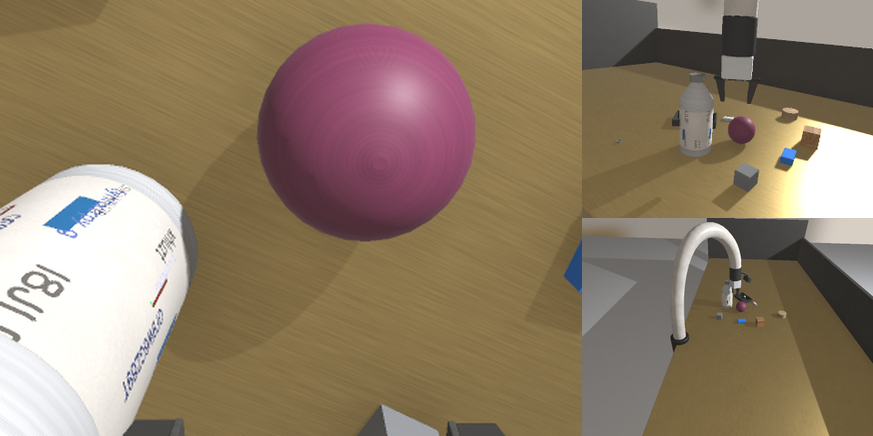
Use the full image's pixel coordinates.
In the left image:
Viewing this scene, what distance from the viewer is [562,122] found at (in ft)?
0.58

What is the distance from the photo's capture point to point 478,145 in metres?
0.18

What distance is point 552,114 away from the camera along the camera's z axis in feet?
0.58

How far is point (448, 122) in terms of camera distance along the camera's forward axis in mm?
121

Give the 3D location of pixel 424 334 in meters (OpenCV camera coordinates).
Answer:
(0.056, 0.049, 0.212)

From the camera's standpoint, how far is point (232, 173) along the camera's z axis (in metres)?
0.19

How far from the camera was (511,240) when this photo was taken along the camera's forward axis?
0.20 m

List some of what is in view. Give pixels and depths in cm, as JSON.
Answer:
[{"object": "bottle", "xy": [19, 349], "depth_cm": 9.9}, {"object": "ball", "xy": [366, 132], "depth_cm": 11.7}]

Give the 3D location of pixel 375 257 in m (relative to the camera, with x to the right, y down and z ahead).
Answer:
(0.034, 0.016, 0.199)

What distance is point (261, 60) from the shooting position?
17.2cm

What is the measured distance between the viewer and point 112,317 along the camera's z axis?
12.5 cm
